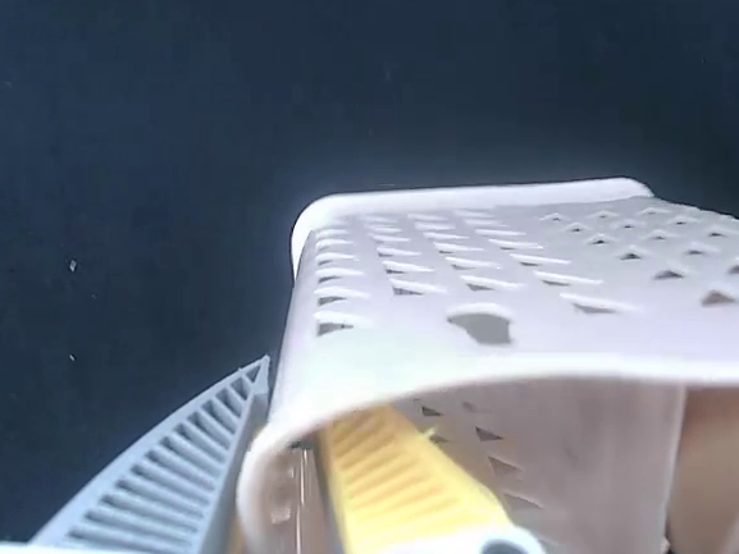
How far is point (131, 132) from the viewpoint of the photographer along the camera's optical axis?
23.8cm

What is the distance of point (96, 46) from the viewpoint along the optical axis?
23.3cm

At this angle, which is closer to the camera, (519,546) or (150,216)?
(519,546)

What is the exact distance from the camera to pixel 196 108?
0.239 metres

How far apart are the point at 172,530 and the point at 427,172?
19.5 centimetres

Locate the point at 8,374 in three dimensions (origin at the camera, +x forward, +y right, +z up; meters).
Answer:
(0.245, -0.156, -0.042)

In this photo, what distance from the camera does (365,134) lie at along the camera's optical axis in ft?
0.809

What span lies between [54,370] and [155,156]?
102 mm

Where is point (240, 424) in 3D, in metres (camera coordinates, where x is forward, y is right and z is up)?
(0.105, -0.024, -0.027)

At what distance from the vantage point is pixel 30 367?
246mm

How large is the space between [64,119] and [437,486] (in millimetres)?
221

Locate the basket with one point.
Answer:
(520,275)

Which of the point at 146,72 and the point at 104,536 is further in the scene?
the point at 146,72

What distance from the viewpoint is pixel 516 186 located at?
25.3 centimetres

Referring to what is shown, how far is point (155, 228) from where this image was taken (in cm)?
24.4

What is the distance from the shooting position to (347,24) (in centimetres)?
24.1
